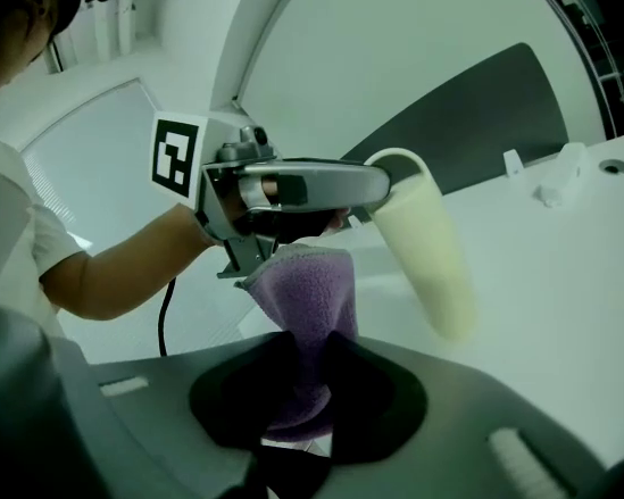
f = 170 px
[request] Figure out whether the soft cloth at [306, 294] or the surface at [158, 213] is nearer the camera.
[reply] The soft cloth at [306, 294] is the nearer one.
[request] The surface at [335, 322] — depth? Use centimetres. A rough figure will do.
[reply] 10 cm or so.
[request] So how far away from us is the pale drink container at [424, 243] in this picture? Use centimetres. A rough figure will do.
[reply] The depth is 11 cm.
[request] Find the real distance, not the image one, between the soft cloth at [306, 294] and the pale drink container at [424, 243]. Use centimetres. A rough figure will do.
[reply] Just about 9 cm.
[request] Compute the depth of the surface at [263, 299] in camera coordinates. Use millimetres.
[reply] Somewhere near 103 mm.
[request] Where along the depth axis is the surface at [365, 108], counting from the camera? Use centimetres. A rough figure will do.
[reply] Maybe 51 cm.
